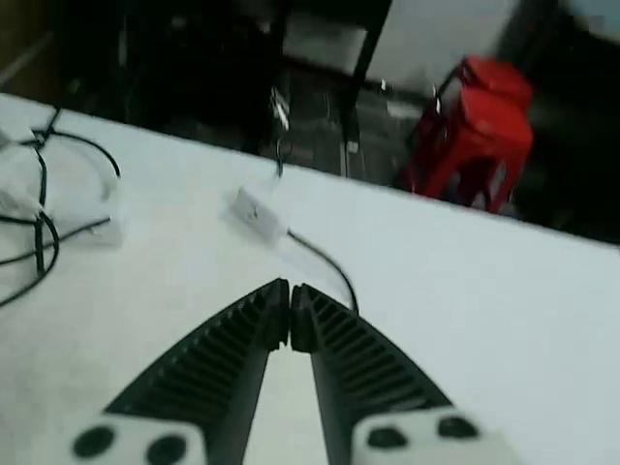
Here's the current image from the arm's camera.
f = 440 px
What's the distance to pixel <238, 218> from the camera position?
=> The camera is 39.7 centimeters from pixel <238, 218>.
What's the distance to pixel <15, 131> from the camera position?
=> The camera is 39.3 centimeters from pixel <15, 131>.
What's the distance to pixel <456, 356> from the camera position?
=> The camera is 36.2 centimeters from pixel <456, 356>.
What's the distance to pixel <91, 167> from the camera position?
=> The camera is 39.1 centimeters from pixel <91, 167>.
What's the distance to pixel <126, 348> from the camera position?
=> The camera is 29.2 centimeters from pixel <126, 348>.
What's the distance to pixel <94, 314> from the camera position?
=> The camera is 30.1 centimeters from pixel <94, 314>.
